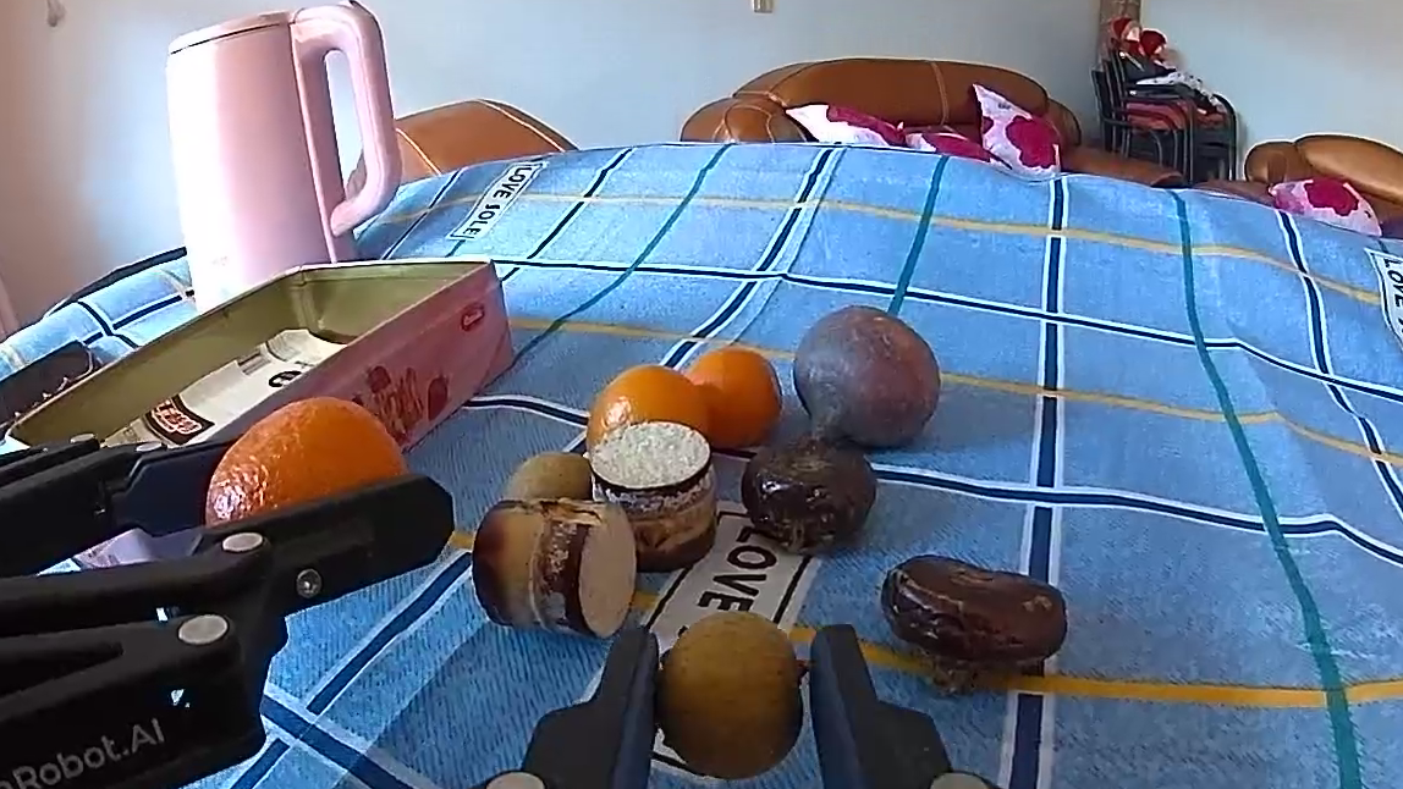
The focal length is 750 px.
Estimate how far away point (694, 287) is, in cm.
39.3
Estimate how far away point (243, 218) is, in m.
0.425
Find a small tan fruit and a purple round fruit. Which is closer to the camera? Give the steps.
Small tan fruit: pixel (728, 679), depth ~ 10.8 cm
Purple round fruit: pixel (864, 370), depth ~ 23.0 cm
Compare the depths: 10.8 < 23.0
Closer: small tan fruit
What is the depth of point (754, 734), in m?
0.107
